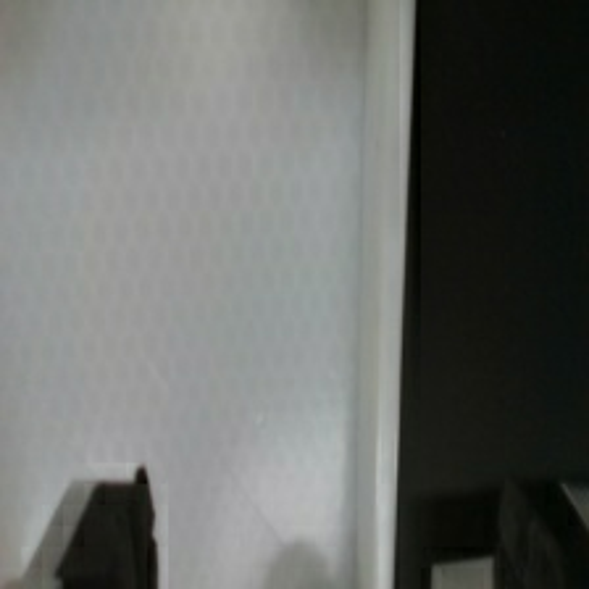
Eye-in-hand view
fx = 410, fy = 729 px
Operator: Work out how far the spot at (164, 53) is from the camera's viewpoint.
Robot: 13.4 cm
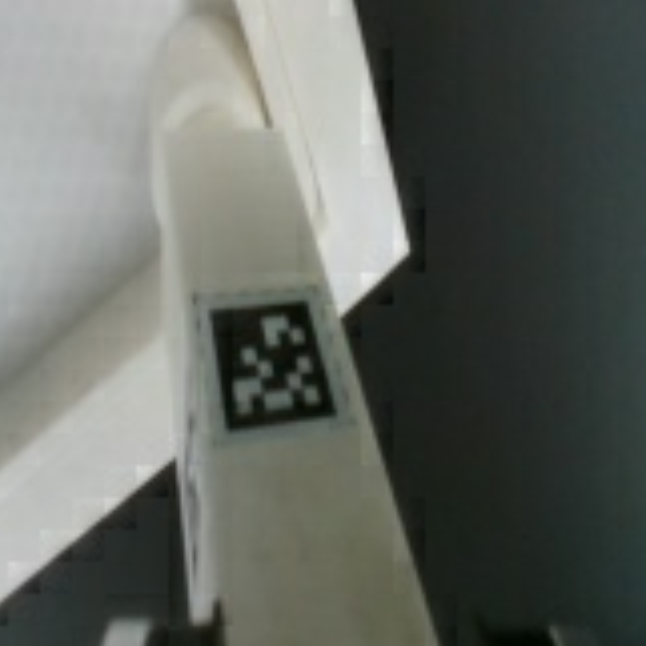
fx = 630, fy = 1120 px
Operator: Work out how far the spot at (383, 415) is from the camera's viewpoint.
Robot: 26.5 cm
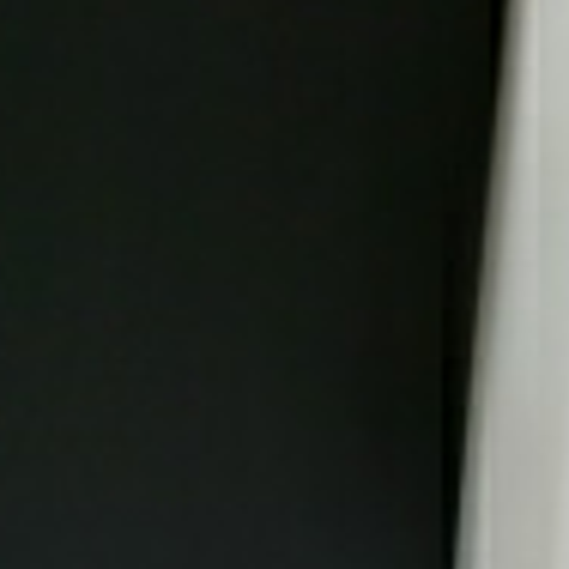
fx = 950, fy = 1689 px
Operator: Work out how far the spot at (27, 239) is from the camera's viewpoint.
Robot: 11.7 cm
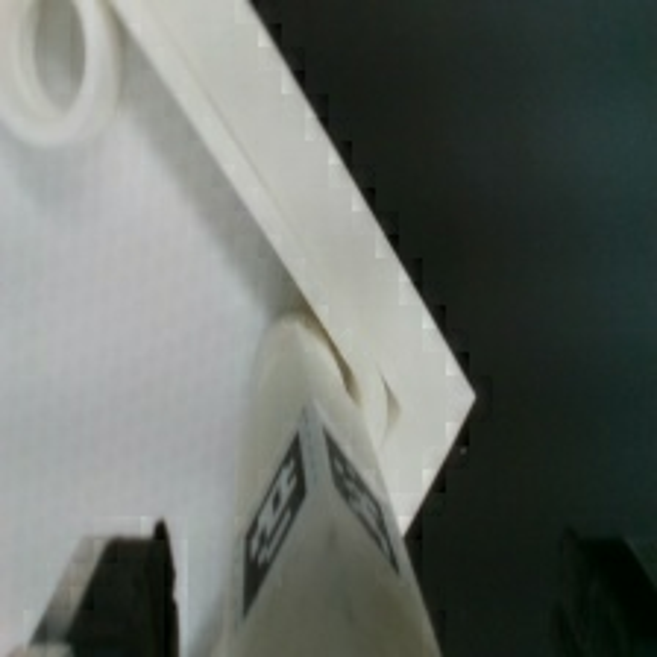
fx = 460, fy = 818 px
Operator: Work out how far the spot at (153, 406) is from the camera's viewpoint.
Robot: 17.8 cm
